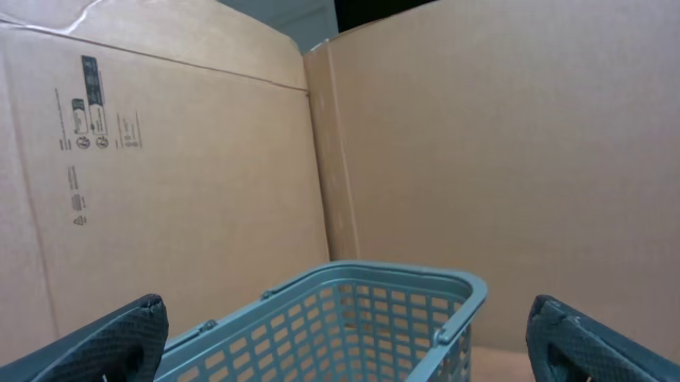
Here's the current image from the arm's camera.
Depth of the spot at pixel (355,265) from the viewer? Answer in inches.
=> 23.4 inches
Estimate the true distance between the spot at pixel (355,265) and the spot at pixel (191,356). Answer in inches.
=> 11.4 inches
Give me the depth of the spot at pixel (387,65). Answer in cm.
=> 78.7 centimetres
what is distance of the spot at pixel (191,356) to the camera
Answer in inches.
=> 15.3 inches
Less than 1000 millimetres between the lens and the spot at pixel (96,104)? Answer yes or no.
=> Yes
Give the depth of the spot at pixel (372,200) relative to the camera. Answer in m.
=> 0.867 metres
